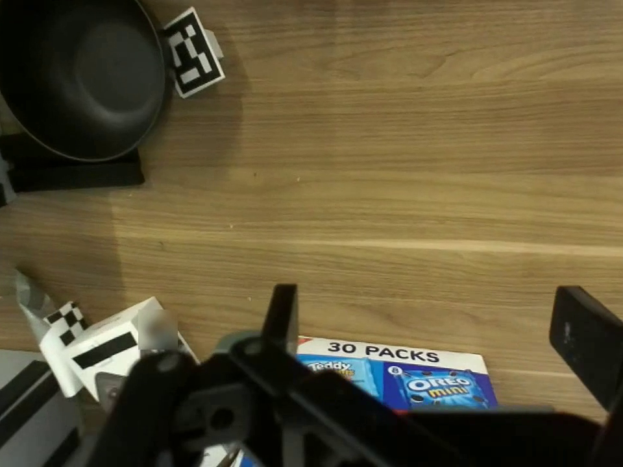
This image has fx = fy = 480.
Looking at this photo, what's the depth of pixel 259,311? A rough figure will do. Approx. 58 cm.
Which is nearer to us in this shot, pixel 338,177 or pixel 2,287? Pixel 338,177.
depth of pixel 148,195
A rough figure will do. Approx. 55 cm.
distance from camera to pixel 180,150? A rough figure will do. Approx. 52 cm.
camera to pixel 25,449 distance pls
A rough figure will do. Approx. 57 cm.
